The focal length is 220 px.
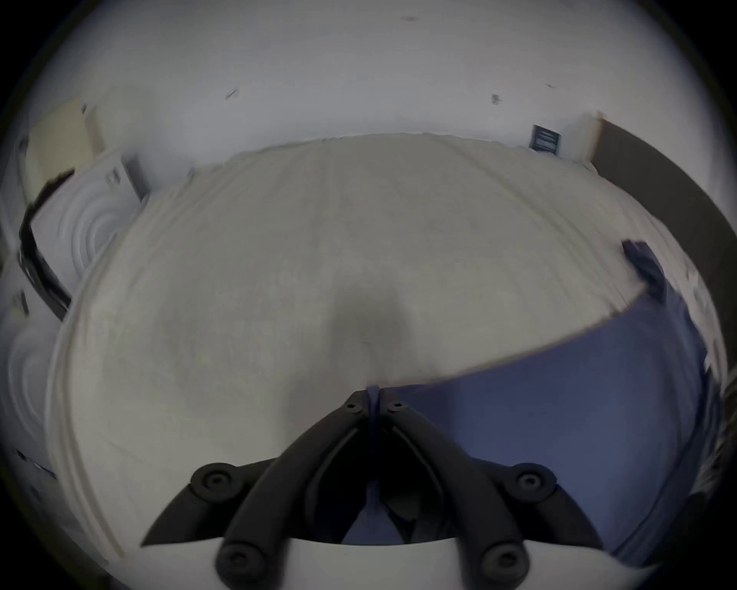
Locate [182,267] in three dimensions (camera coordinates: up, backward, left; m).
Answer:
(0.032, -0.191, 0.214)

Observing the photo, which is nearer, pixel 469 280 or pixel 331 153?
pixel 469 280

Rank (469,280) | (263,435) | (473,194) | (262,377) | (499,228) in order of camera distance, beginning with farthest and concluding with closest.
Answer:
1. (473,194)
2. (499,228)
3. (469,280)
4. (262,377)
5. (263,435)

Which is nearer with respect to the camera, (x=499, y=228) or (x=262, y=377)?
(x=262, y=377)

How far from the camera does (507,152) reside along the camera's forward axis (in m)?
0.498

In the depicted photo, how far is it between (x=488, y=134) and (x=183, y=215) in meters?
1.026

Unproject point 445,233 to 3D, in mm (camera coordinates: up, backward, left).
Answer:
(61, -202, -75)

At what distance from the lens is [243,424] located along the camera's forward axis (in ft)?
0.338

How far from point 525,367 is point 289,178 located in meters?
0.403

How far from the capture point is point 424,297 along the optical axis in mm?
156

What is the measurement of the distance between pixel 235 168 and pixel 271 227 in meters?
0.391

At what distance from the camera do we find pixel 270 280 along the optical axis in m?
0.171

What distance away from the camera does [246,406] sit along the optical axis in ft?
0.361

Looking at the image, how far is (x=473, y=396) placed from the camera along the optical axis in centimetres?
12.3

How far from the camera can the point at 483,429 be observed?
11.1cm

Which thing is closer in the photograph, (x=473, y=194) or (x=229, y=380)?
(x=229, y=380)

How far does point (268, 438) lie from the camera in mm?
100

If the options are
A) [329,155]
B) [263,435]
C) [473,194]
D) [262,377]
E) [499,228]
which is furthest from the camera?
[329,155]

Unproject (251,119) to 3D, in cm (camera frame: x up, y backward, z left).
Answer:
(66.0, -56.0, 44.0)

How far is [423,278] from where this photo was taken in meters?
0.167

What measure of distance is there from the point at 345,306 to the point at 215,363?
0.105m

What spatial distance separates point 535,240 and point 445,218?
4.39 inches

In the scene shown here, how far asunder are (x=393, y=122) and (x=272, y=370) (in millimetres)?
858
